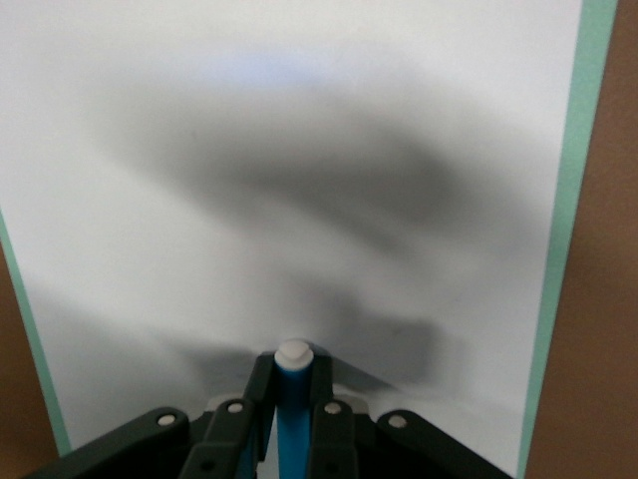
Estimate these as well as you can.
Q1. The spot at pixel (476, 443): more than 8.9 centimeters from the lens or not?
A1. yep

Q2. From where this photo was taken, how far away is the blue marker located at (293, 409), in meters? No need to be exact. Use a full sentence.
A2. Relative to the camera, the blue marker located at (293, 409) sits at a depth of 0.17 meters.

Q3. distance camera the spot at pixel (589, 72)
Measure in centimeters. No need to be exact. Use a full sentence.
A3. The spot at pixel (589, 72) has a depth from the camera of 12 centimeters.

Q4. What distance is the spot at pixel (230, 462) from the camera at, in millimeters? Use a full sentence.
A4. From where the picture was taken, the spot at pixel (230, 462) is about 89 millimeters away.

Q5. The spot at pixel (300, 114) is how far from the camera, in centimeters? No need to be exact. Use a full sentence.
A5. Seen from the camera, the spot at pixel (300, 114) lies at a depth of 13 centimeters.

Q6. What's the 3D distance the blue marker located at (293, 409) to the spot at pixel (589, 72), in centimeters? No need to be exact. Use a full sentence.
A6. Between the blue marker located at (293, 409) and the spot at pixel (589, 72), the distance is 16 centimeters.

